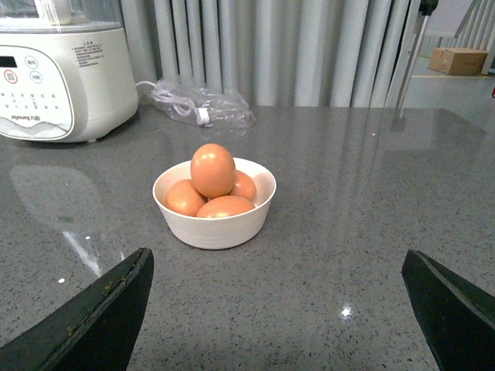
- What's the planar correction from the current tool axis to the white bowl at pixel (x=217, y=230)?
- Left by 3.4 cm, then down by 9.0 cm.
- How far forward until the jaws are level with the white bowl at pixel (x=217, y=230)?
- 13.1 cm.
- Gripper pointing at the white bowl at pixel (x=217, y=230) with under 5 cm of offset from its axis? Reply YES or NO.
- NO.
